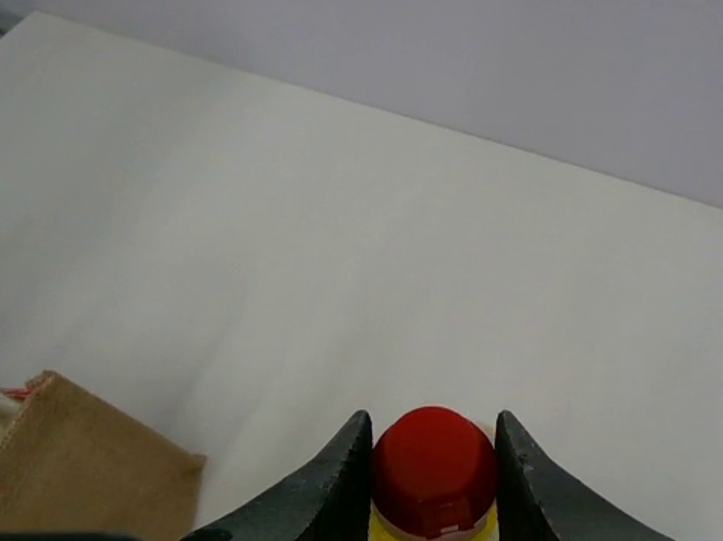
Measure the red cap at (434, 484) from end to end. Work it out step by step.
Actual size ≈ 2.7 cm
Endpoints: (434, 407), (434, 537)
Size in pixels = 537 - 407 = 130 px
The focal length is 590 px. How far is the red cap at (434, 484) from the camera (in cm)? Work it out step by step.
Depth = focal length × actual size / size in pixels = 590 × 2.7 / 130 = 12.3 cm
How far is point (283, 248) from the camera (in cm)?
47.0
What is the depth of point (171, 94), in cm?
55.6
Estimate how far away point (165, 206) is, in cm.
49.2
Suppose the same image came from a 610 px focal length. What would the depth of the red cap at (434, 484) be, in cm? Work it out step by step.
Depth = focal length × actual size / size in pixels = 610 × 2.7 / 130 = 12.7 cm
